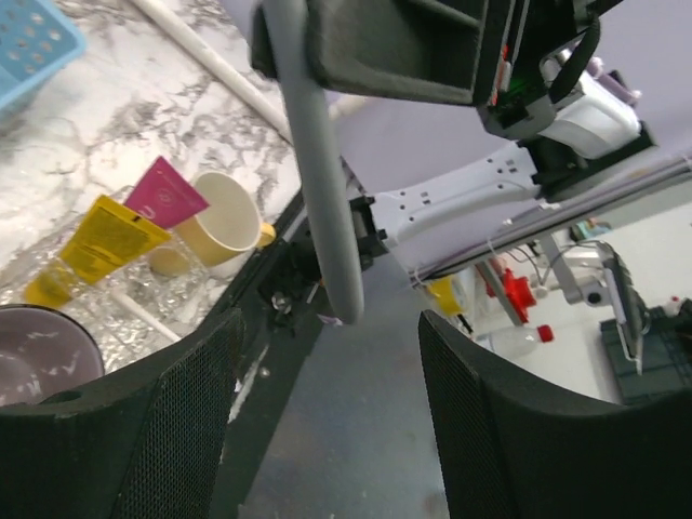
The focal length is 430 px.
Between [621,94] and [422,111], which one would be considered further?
[422,111]

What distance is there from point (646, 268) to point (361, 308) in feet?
10.54

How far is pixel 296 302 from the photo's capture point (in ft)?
1.90

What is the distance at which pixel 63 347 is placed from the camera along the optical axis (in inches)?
10.66

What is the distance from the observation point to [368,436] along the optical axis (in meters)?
0.60

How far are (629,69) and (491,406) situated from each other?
2.449ft

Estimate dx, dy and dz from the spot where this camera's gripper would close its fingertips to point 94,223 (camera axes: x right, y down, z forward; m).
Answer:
(-0.147, -0.044, 0.105)

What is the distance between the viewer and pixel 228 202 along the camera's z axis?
0.42 m

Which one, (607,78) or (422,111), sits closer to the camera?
(607,78)

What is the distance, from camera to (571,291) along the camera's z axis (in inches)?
32.20

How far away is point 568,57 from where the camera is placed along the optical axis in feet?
0.88

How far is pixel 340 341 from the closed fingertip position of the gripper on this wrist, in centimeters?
49.2

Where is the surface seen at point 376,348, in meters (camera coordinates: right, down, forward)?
(0.045, 0.139, 0.705)

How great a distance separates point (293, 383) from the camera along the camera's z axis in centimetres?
52.4

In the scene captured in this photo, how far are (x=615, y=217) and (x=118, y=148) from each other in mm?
3631

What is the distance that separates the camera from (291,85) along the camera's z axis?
0.300 ft

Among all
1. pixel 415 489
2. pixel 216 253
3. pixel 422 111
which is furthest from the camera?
pixel 422 111

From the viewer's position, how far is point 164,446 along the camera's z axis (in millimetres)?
87

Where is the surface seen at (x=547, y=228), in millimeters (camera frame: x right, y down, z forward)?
(363, -66, 772)

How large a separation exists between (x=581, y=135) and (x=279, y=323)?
1.276 feet

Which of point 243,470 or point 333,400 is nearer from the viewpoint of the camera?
point 243,470

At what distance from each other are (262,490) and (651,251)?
3.19 m

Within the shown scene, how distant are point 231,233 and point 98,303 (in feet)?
0.44

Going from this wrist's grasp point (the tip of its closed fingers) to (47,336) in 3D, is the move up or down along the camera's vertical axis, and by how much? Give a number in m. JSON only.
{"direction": "down", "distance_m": 0.027}

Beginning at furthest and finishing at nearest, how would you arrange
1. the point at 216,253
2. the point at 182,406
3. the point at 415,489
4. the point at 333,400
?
the point at 415,489
the point at 333,400
the point at 216,253
the point at 182,406

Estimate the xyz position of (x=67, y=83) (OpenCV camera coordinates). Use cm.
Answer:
(-28.5, -18.3, 42.3)

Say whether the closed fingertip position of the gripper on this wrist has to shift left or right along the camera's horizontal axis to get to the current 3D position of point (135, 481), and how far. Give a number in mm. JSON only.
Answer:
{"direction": "left", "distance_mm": 32}
